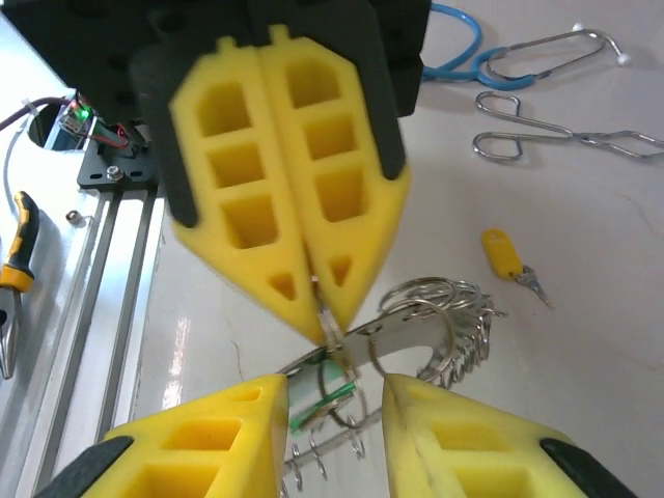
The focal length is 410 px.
Which image half, right or left, should the arm drop a lid in so it is on the other side from the yellow key at <501, 253>?
a: left b: right
a: left
Is the claim 'the yellow key at <501, 253> is not on the right side of the photo' correct?
a: yes b: no
b: no
Which image direction, left or right, takes a centred tool away from the silver key at <526, 279>?
a: right b: left
b: left
Want the silver key at <526, 279> farther from the image centre? Push it from which side, left or right?
a: right b: left
b: left
